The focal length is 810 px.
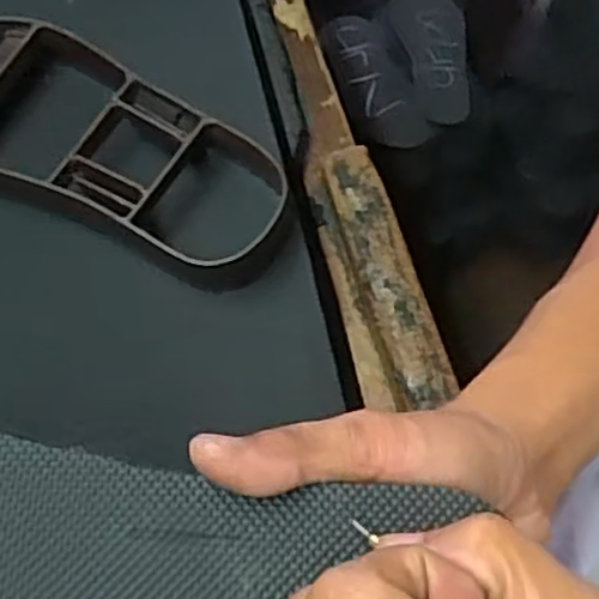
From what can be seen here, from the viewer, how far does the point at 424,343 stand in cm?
52.2

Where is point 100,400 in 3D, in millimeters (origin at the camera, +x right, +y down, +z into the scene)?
(-129, 66, 523)

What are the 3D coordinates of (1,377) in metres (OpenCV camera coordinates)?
(-0.193, 0.051, 0.518)

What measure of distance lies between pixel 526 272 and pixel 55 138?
3.270 feet

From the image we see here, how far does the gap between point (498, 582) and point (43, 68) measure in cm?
48.7

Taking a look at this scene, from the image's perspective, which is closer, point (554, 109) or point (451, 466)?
point (451, 466)

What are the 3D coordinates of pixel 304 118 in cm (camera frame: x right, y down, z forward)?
(0.4, -14.2, 63.9)

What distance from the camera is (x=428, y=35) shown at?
1211mm

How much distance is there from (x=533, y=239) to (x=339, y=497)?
4.037 ft

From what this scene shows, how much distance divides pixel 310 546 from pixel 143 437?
0.304 metres

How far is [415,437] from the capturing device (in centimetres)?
26.1

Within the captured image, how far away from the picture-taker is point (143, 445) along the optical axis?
0.528m

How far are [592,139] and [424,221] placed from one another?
0.292m

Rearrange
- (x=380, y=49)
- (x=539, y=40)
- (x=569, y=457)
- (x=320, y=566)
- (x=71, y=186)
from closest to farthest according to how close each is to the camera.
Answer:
(x=320, y=566)
(x=569, y=457)
(x=71, y=186)
(x=380, y=49)
(x=539, y=40)

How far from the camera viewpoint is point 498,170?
1.362m

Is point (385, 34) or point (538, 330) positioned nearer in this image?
point (538, 330)

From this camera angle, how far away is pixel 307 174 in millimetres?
632

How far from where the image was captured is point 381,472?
257 mm

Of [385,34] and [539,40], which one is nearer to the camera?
[385,34]

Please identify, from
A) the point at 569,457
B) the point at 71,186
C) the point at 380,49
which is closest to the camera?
the point at 569,457

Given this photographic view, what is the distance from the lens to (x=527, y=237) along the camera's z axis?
1.405 meters

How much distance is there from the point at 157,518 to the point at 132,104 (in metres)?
0.341

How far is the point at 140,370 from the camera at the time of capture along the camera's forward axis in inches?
20.50
